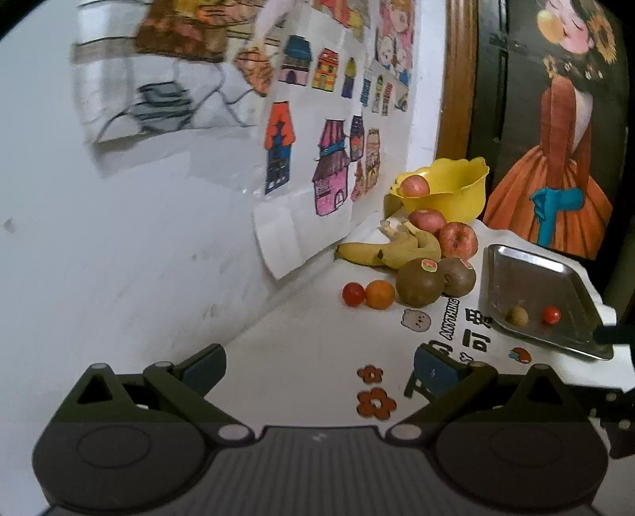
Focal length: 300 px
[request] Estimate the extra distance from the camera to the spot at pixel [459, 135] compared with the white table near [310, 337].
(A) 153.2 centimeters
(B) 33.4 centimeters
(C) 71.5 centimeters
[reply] (B) 33.4 centimeters
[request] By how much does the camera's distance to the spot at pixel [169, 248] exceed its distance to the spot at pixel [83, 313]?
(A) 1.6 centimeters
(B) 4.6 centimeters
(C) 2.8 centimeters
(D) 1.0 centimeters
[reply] (B) 4.6 centimeters
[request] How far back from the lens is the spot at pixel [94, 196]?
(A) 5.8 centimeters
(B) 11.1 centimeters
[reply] (B) 11.1 centimeters
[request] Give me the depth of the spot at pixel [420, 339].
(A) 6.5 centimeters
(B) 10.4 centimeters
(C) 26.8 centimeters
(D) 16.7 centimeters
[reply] (C) 26.8 centimeters
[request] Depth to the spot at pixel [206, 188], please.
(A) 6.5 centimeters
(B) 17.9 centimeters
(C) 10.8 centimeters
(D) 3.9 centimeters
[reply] (B) 17.9 centimeters
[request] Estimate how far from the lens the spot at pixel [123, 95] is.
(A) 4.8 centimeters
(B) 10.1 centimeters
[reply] (B) 10.1 centimeters
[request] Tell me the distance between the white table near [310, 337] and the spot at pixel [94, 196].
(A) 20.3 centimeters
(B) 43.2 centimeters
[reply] (A) 20.3 centimeters
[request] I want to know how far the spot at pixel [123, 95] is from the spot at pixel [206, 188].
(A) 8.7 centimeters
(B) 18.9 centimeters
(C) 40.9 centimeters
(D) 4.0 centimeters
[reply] (A) 8.7 centimeters
